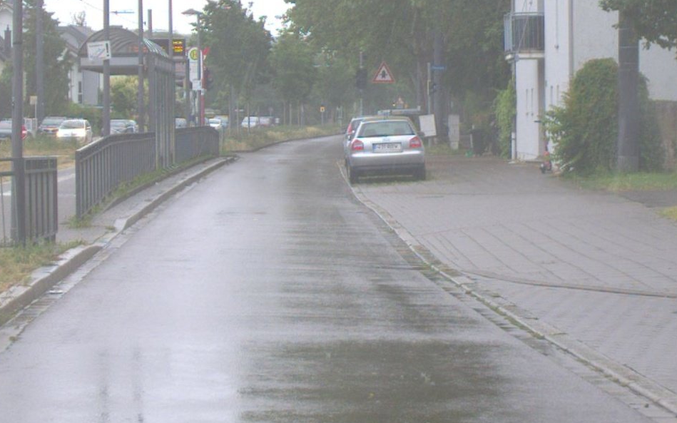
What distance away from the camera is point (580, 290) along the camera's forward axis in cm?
2093

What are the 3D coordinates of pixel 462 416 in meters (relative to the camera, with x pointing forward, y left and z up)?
(11.94, -0.60, -0.99)

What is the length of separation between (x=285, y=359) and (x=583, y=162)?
36.2 metres

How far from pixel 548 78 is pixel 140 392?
5372 cm

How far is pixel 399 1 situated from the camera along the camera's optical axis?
7763cm

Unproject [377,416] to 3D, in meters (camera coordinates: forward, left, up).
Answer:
(12.11, -0.19, -1.00)

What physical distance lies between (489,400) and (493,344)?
375 cm

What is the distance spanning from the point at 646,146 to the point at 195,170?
10.8 meters

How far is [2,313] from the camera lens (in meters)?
16.6

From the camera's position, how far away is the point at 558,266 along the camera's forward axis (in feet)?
78.1

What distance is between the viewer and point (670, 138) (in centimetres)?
4971

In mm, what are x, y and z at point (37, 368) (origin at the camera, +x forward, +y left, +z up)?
(14343, 1768, -914)

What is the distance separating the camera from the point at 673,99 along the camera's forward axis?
49.7 meters

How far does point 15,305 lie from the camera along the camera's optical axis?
16234 millimetres

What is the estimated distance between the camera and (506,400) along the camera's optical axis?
1277cm

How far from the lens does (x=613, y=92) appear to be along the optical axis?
49666mm
